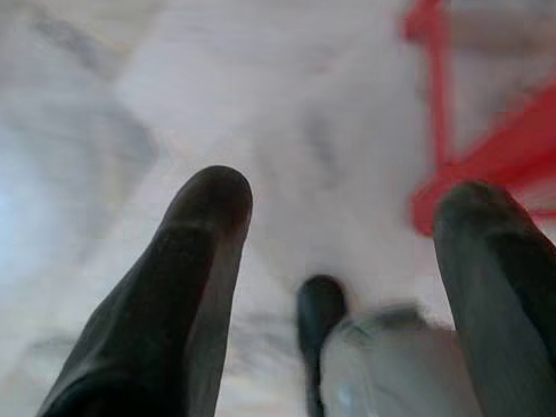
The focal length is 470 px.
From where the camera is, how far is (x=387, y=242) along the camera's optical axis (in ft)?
2.094

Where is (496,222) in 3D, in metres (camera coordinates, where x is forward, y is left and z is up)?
(0.079, -0.038, -0.003)

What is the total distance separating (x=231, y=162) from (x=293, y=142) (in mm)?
93

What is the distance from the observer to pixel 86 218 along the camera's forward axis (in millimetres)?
684

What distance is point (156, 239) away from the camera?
7.8 centimetres

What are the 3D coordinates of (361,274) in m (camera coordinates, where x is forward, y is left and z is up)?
(0.638, -0.116, -0.090)

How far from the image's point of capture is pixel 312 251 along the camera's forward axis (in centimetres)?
64.7

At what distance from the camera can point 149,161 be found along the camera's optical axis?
68.4 cm

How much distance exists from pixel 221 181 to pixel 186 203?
1.1cm

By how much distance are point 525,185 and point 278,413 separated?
0.442 m

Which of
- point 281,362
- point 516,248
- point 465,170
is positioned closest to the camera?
point 516,248

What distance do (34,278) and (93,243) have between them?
0.315ft

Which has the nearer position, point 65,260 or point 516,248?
point 516,248

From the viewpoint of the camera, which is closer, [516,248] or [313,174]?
[516,248]

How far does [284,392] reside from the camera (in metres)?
0.629

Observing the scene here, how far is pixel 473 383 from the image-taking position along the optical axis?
0.084 meters

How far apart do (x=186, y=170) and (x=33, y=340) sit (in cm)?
31.4

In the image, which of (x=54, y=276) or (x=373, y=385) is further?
(x=54, y=276)

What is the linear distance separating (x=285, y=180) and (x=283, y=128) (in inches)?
3.06

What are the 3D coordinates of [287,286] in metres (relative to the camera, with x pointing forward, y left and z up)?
(0.645, -0.014, -0.107)

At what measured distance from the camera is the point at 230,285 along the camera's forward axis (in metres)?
0.094

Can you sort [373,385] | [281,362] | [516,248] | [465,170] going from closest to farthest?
[516,248] < [373,385] < [465,170] < [281,362]

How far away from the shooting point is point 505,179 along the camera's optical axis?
362 mm
